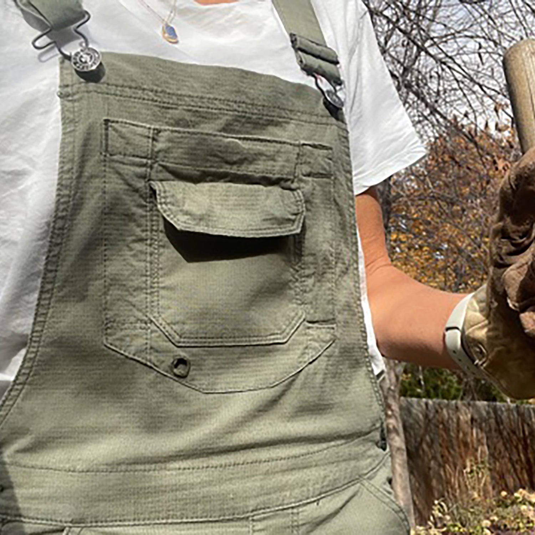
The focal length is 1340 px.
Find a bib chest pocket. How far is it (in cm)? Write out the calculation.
Position in the image: (214, 254)
Edges: (167, 128), (265, 387)
Span in the image = sqrt((265 - 167)^2 + (387 - 128)^2) = 277 px
Actual span ≈ 22.4 cm
Depth = focal length * actual span / span in the image = 1340 * 22.4 / 277 = 108.4 cm
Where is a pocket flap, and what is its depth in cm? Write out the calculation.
Position in the image: (230, 208)
Edges: (157, 202), (303, 214)
Span in the image = sqrt((303 - 157)^2 + (214 - 202)^2) = 146 px
Actual span ≈ 12.1 cm
Depth = focal length * actual span / span in the image = 1340 * 12.1 / 146 = 111.1 cm
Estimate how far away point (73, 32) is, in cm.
106.3
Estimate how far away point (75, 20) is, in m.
1.058
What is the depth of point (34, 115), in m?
1.039
